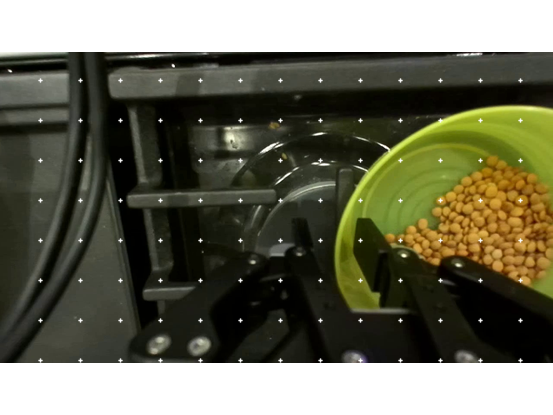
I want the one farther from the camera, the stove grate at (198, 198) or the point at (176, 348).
the stove grate at (198, 198)

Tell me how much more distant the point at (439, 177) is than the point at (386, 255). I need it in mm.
approximately 34 mm

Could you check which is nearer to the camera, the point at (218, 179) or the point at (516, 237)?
the point at (516, 237)

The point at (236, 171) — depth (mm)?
approximately 241 mm

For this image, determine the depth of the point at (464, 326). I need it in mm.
approximately 80 mm

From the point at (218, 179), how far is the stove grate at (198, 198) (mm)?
approximately 70 mm

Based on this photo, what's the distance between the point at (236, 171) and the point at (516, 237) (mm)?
approximately 176 mm

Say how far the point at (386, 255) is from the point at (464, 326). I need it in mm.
approximately 52 mm

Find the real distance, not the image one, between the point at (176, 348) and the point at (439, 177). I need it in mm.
approximately 148 mm

